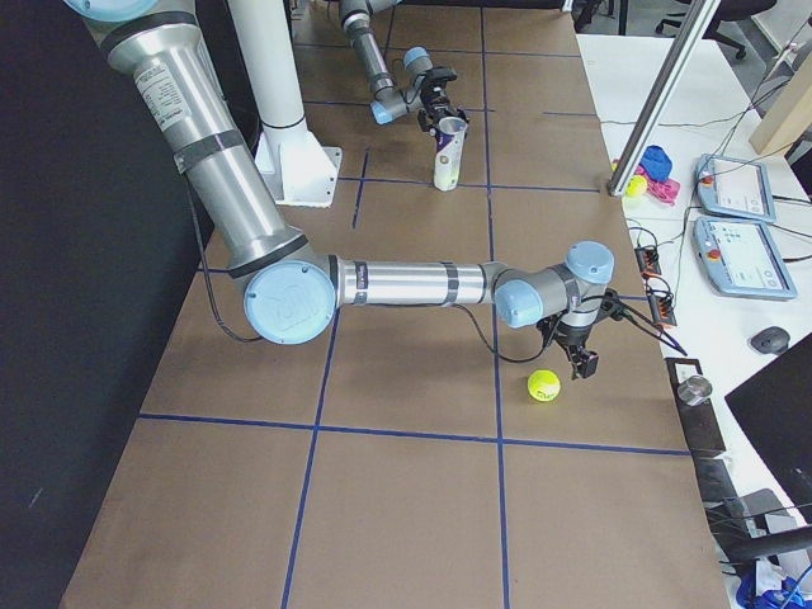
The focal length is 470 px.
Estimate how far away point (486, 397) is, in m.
1.062
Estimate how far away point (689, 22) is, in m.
1.040
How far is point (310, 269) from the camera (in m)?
0.605
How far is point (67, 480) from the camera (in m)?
0.969
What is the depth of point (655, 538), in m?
0.897
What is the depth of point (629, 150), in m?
1.329
